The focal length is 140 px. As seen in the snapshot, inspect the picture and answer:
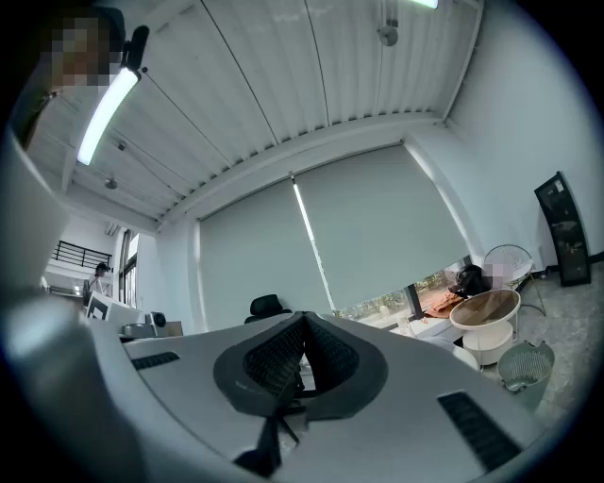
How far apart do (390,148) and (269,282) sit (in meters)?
2.489

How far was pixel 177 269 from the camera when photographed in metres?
1.730

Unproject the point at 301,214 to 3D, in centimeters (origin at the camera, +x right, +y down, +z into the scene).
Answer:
(-3.6, -34.4, 170.0)

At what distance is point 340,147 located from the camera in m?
1.711

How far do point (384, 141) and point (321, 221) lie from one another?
157.3 cm

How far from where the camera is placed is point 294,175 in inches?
74.19

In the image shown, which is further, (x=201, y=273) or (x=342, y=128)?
(x=201, y=273)

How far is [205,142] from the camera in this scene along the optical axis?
133.6 cm

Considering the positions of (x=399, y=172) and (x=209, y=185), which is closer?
(x=399, y=172)

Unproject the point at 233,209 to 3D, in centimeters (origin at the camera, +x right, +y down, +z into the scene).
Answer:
(-106.4, -49.8, 198.1)

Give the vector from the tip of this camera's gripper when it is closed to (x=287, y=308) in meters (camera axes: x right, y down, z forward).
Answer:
(-0.178, 0.647, 1.344)

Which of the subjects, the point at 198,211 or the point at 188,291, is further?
the point at 198,211

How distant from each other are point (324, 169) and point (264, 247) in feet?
4.292

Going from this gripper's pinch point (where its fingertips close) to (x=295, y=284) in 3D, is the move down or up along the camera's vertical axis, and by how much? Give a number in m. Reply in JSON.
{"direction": "down", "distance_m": 0.393}

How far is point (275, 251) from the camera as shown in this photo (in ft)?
5.412

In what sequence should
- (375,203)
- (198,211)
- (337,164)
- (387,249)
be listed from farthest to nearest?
(198,211) > (337,164) > (375,203) > (387,249)

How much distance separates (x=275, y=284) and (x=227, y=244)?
901mm

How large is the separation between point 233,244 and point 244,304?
2.601 feet

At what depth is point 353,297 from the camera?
52.78 inches

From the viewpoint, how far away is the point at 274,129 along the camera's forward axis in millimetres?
1503

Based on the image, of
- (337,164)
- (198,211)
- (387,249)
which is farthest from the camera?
(198,211)

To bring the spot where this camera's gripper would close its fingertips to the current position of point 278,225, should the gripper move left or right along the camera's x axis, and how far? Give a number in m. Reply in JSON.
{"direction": "left", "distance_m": 0.308}

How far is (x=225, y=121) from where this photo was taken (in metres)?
1.197

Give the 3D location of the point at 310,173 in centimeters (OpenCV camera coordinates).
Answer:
(8.8, -96.0, 183.7)

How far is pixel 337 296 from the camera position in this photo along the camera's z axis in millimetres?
1379

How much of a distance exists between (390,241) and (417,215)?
500mm

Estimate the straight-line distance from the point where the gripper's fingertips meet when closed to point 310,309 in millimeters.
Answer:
1443
